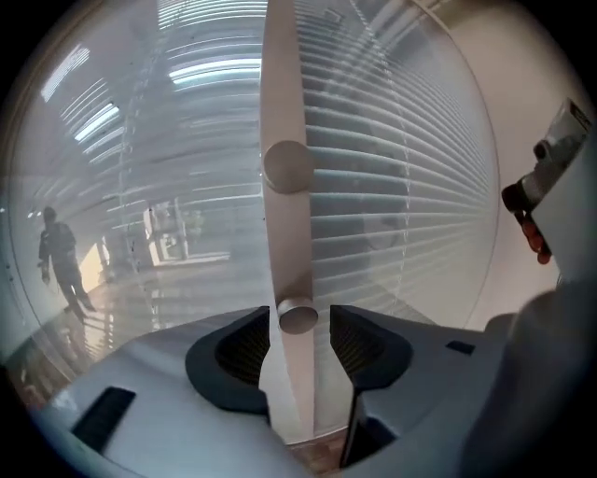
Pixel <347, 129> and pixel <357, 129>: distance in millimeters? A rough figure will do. 11 mm
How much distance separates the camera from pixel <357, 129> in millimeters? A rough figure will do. 110 mm
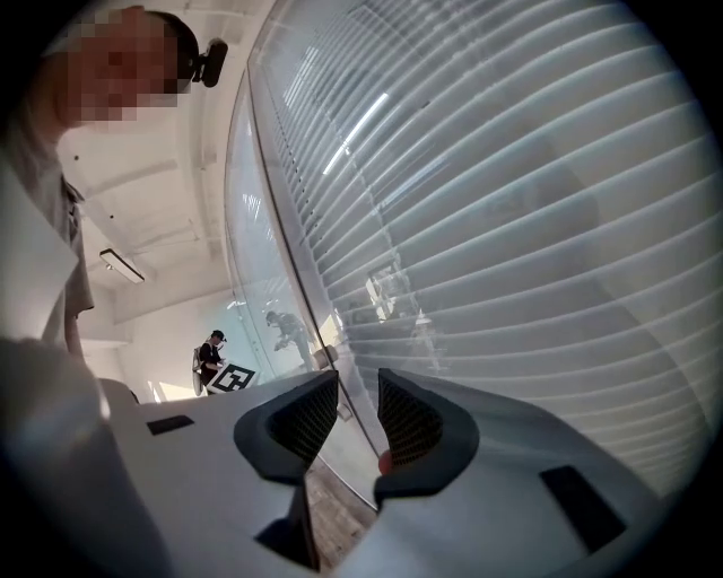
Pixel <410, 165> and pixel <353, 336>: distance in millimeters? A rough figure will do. 235 mm
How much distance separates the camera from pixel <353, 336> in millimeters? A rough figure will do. 262 mm
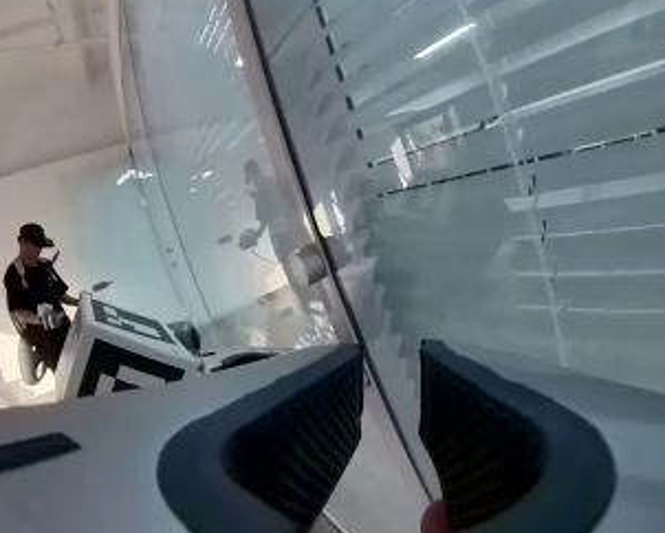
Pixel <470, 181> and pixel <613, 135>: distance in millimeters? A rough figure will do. 75 mm
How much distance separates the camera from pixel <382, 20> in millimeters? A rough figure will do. 149 mm
